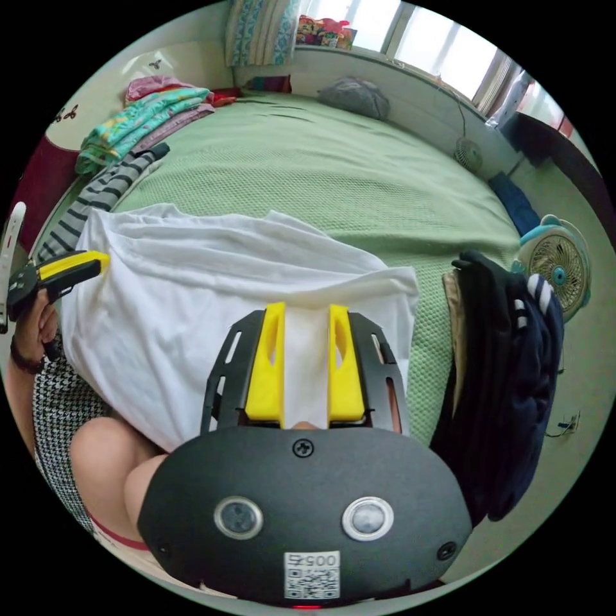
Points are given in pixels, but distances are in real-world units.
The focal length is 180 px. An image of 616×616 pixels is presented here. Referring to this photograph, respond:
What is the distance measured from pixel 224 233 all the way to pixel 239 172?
0.563 feet

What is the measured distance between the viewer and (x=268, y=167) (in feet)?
0.887

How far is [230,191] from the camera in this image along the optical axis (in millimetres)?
241

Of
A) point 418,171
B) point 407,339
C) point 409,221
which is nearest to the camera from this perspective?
point 407,339

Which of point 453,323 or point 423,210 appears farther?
point 423,210

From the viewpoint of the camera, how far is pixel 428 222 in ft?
0.926

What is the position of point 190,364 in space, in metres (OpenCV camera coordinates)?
(-0.118, 0.055, 0.156)

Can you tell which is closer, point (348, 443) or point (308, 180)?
point (348, 443)

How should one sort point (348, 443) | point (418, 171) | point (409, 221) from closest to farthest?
1. point (348, 443)
2. point (409, 221)
3. point (418, 171)

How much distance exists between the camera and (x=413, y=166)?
405mm

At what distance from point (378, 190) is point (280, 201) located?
0.199 metres

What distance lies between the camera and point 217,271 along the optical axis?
19.2 centimetres

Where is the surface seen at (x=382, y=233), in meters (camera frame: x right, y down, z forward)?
(0.107, -0.108, 0.227)

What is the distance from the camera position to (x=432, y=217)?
0.293m

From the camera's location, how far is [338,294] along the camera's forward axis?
0.188 m

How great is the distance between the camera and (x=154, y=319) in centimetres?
16.4

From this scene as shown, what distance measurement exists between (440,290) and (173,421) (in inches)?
14.98

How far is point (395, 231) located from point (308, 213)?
0.133 m

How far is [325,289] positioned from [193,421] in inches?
7.75

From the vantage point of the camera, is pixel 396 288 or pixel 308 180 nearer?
pixel 396 288

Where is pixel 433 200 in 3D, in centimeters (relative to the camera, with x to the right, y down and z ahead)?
(30.2, -26.2, 31.8)

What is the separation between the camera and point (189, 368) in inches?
6.12

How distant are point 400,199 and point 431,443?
1.364 ft
